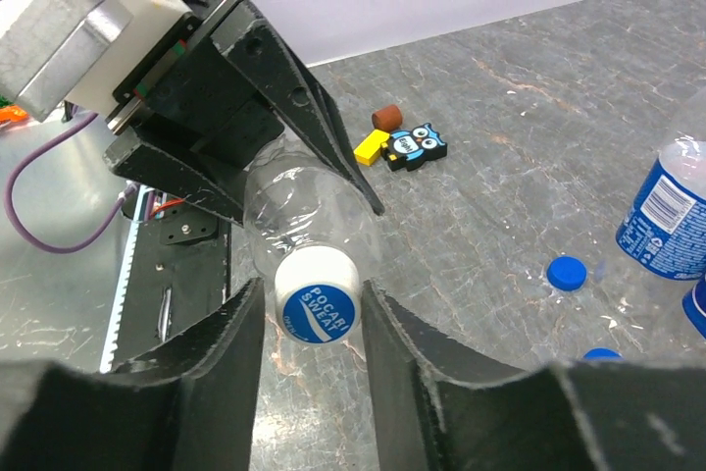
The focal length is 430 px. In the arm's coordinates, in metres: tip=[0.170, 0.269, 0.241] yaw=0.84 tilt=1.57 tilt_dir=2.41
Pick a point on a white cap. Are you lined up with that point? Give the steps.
White cap: at (318, 287)
Going straight down, the gripper lands at: (366, 445)
Offset right in the picture ≈ 0.003 m
Offset up in the picture ≈ -0.008 m (as if seen from straight overhead; perspective puts the point's pixel above the landing spot)
Picture right, in the arm's axes = (cos(yaw), sin(yaw)) = (cos(0.84), sin(0.84)) = (0.667, 0.745)
Picture up, in the arm's axes = (-sin(yaw), cos(yaw)) = (-0.745, 0.667)
Move = offset right * picture right + offset up * picture up = 0.003 * (0.667, 0.745) + (-0.008) * (-0.745, 0.667) = (0.008, -0.003) m
Target = tip + move = (0.170, 0.269) + (0.008, -0.003) = (0.178, 0.266) m
Length of the move = sqrt(0.008^2 + (-0.003)^2) = 0.009 m
Lined up (within 0.02 m)? 0.009 < 0.02, so yes
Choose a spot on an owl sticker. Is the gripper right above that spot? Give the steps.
Owl sticker: at (416, 146)
Going straight down, the gripper lands at: (366, 445)
Offset right in the picture ≈ 0.084 m
Offset up in the picture ≈ 0.314 m
Picture right, in the arm's axes = (cos(yaw), sin(yaw)) = (cos(0.84), sin(0.84)) = (0.667, 0.745)
Picture up, in the arm's axes = (-sin(yaw), cos(yaw)) = (-0.745, 0.667)
Move = offset right * picture right + offset up * picture up = 0.084 * (0.667, 0.745) + 0.314 * (-0.745, 0.667) = (-0.178, 0.272) m
Target = tip + move = (0.170, 0.269) + (-0.178, 0.272) = (-0.008, 0.541) m
Length of the move = sqrt((-0.178)^2 + 0.272^2) = 0.325 m
Lined up (within 0.02 m)? 0.325 >= 0.02, so no
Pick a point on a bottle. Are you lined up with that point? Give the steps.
Bottle: at (309, 216)
Going straight down, the gripper lands at: (366, 445)
Offset right in the picture ≈ -0.002 m
Offset up in the picture ≈ 0.032 m
Picture right, in the arm's axes = (cos(yaw), sin(yaw)) = (cos(0.84), sin(0.84)) = (0.667, 0.745)
Picture up, in the arm's axes = (-sin(yaw), cos(yaw)) = (-0.745, 0.667)
Move = offset right * picture right + offset up * picture up = -0.002 * (0.667, 0.745) + 0.032 * (-0.745, 0.667) = (-0.025, 0.020) m
Target = tip + move = (0.170, 0.269) + (-0.025, 0.020) = (0.145, 0.289) m
Length of the move = sqrt((-0.025)^2 + 0.020^2) = 0.032 m
Lined up (within 0.02 m)? 0.032 >= 0.02, so no
